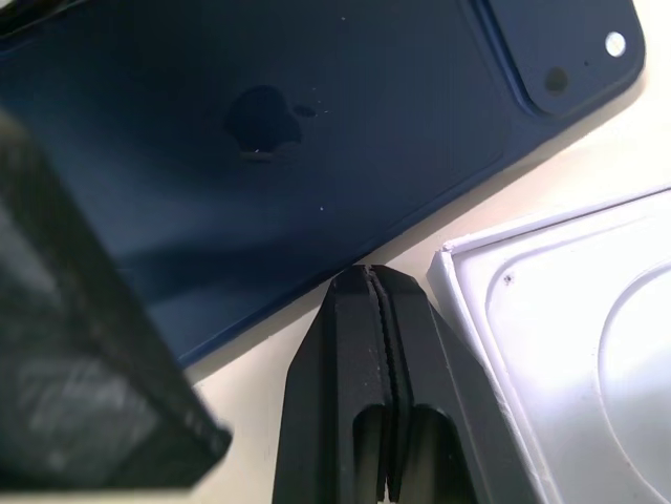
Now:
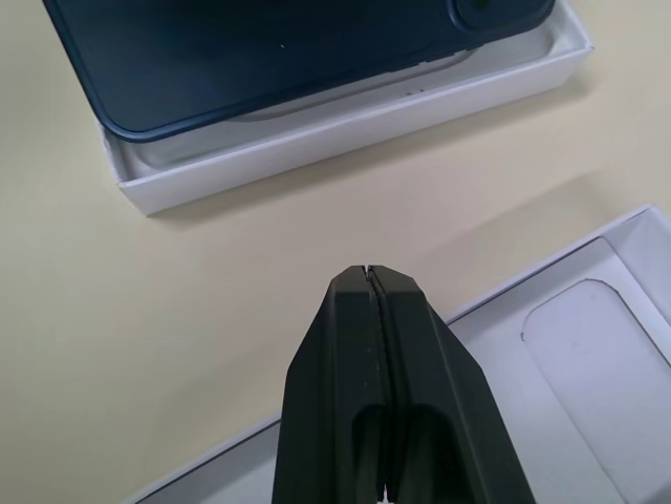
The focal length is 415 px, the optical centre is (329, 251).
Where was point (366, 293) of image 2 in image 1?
on the gripper
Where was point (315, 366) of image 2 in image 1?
on the gripper
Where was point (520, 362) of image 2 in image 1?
out of view
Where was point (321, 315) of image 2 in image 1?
on the gripper
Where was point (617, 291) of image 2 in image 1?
out of view
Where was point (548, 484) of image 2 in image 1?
out of view
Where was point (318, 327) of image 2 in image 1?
on the gripper
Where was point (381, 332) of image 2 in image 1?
on the gripper
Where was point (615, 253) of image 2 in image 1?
out of view
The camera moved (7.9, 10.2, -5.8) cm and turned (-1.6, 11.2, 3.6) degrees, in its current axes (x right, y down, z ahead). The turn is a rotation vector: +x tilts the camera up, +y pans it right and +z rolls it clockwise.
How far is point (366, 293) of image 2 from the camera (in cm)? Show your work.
Same point in image 1: it moves with the camera, so can't triangulate
Depth by eye ≈ 8.0 cm
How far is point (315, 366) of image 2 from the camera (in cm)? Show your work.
Same point in image 1: it moves with the camera, so can't triangulate
Depth by eye ≈ 6.7 cm
